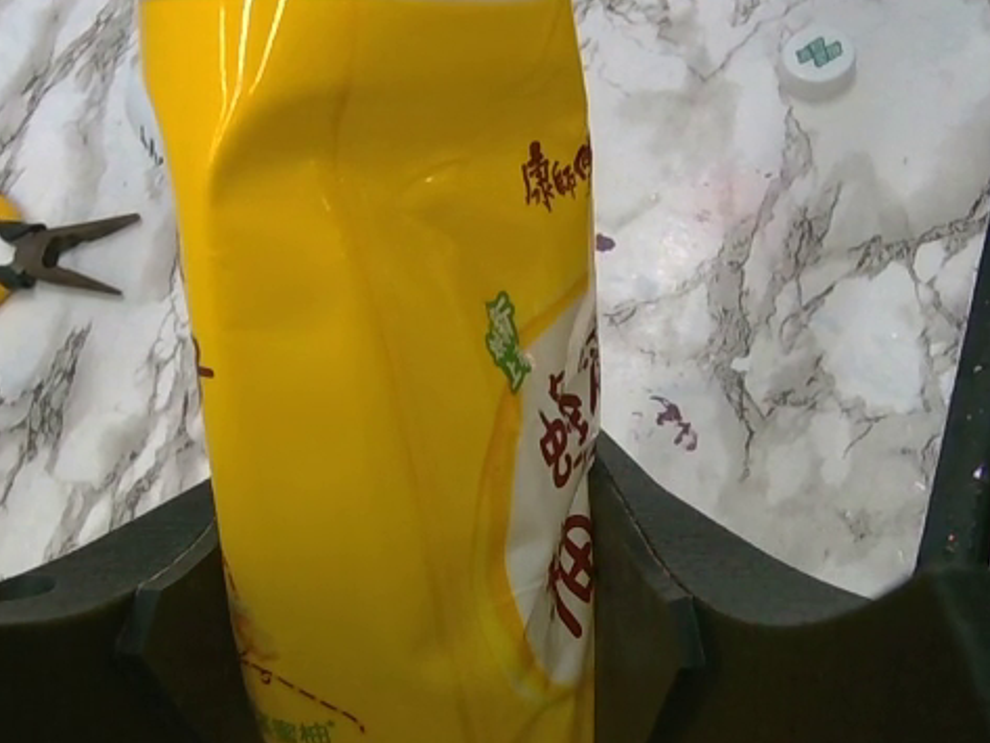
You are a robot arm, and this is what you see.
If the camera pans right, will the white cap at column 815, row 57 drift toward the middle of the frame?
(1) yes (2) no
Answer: (1) yes
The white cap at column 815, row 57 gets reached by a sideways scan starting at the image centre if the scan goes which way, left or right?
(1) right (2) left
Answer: (1) right
